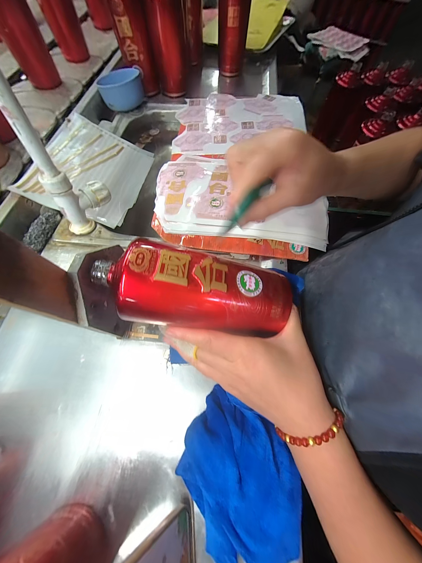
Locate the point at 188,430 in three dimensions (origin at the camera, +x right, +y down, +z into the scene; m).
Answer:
(-0.025, 0.167, 0.214)

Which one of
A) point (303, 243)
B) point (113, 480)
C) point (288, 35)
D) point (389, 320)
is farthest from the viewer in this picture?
point (288, 35)

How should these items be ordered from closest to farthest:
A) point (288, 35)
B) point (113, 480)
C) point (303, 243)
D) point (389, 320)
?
1. point (389, 320)
2. point (113, 480)
3. point (303, 243)
4. point (288, 35)

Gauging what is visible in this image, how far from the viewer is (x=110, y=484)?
20.7 centimetres

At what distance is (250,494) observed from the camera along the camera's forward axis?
176mm

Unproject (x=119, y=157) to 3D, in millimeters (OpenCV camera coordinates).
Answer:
(-207, -280, 429)

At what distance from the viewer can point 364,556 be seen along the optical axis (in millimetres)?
145

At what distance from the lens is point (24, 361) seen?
25.2cm

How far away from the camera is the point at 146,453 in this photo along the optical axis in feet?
0.718

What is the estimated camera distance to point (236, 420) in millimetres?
205

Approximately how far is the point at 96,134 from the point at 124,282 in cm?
44.4

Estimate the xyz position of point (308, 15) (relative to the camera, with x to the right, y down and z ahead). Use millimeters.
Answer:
(695, -1902, 1359)

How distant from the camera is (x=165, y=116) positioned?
508 millimetres

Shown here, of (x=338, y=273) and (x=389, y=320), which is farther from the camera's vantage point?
(x=338, y=273)

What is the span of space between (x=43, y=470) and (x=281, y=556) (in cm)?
25.2

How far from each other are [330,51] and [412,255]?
191.3cm

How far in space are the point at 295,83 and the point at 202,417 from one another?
200.4 cm

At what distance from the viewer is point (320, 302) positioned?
23.0cm

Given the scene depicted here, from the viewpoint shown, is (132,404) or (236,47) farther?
(236,47)

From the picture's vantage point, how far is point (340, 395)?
0.179 m

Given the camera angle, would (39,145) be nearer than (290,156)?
No

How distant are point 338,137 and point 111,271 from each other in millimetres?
905

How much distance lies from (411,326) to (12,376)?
429 mm
